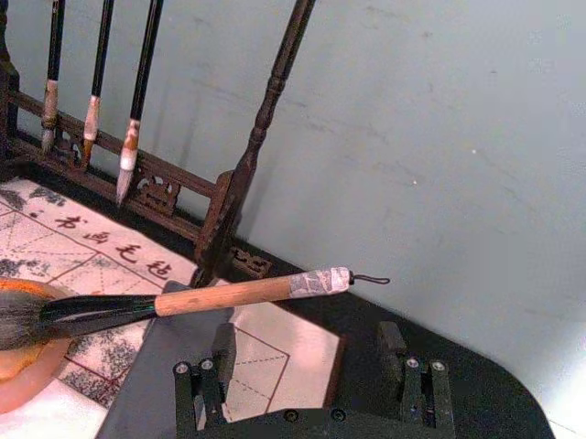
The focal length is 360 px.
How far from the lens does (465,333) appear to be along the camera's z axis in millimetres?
433

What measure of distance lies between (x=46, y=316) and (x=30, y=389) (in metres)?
0.051

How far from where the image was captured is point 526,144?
13.57 inches

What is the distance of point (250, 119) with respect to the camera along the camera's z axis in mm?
413

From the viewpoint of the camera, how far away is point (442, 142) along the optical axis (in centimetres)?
36.5

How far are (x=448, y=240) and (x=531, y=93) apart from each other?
0.536ft

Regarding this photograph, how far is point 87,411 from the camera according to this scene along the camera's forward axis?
0.722ft

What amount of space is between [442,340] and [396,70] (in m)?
0.312

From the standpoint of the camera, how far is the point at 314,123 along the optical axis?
0.394 m

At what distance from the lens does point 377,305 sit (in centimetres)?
44.4

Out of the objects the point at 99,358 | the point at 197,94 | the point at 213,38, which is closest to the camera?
the point at 99,358

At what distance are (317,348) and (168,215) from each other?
0.607 feet

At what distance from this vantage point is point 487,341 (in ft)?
1.408

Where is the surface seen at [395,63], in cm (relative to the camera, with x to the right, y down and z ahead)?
(10.2, -15.3, 35.1)

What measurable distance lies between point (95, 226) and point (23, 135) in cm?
16.7

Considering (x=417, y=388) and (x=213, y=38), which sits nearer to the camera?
(x=417, y=388)

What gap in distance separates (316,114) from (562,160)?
244 millimetres

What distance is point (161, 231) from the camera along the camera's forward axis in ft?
1.331

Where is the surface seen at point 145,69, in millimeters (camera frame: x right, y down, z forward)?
(-113, -117, 278)

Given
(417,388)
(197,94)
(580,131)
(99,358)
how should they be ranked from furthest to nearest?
(197,94), (580,131), (99,358), (417,388)

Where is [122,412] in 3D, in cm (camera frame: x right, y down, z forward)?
(-8.3, 9.6, 17.6)

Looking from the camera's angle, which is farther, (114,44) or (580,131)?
(114,44)
